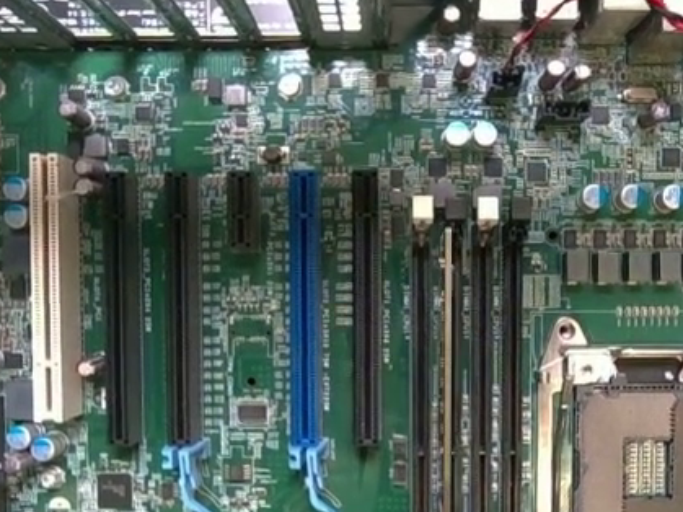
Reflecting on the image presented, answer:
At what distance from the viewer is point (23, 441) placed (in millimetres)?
218

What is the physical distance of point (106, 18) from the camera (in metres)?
0.210

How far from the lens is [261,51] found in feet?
0.747

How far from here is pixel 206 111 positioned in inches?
8.97

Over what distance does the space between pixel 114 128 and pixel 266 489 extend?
134mm

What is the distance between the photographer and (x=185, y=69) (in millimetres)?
229

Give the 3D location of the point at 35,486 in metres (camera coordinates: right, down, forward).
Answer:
(-0.106, 0.080, 0.224)

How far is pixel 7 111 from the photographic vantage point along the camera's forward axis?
9.13 inches

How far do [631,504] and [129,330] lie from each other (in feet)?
0.596

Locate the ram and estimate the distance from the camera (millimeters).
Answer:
(449, 400), 211 millimeters

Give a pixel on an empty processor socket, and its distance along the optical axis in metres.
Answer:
[646, 465], 0.207 metres

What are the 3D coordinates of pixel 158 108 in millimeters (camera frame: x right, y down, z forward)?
(-62, -50, 229)

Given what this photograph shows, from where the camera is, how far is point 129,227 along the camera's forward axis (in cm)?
22.5

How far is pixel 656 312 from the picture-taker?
21.1 cm

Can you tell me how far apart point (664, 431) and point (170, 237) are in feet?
0.595

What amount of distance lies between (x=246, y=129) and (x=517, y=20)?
96mm

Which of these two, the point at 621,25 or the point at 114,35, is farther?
the point at 114,35
